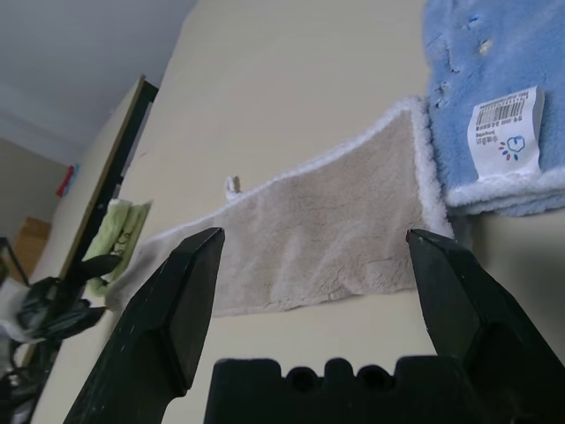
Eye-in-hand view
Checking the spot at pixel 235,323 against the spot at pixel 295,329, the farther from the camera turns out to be the spot at pixel 235,323.
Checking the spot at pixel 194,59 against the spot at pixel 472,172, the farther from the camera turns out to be the spot at pixel 194,59.
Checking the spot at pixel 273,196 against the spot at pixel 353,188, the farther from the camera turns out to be the spot at pixel 273,196.
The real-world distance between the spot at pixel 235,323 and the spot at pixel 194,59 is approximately 794 mm.
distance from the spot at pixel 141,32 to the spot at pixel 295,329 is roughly 1627 mm
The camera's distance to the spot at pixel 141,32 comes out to 1488 mm.
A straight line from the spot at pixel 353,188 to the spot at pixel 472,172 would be 92 mm long.
